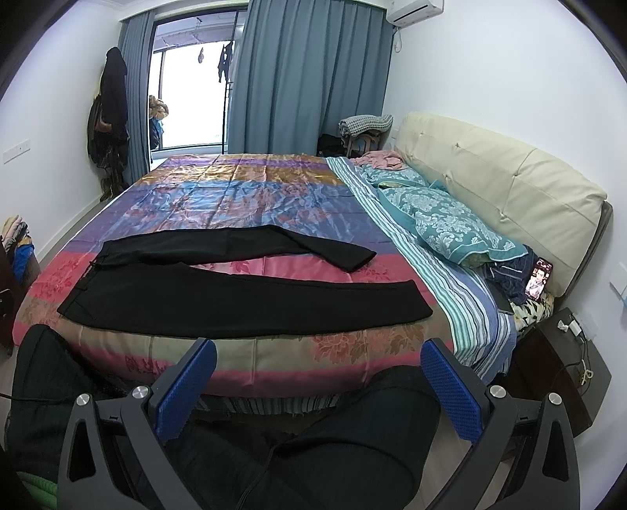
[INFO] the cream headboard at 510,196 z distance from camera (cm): 74.0
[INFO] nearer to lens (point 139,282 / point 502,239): point 139,282
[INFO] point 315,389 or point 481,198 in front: point 315,389
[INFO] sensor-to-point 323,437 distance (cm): 22.0
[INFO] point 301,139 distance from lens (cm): 227.3
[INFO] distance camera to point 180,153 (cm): 298.1
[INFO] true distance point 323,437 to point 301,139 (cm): 257.3
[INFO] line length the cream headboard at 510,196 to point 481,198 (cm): 17.1
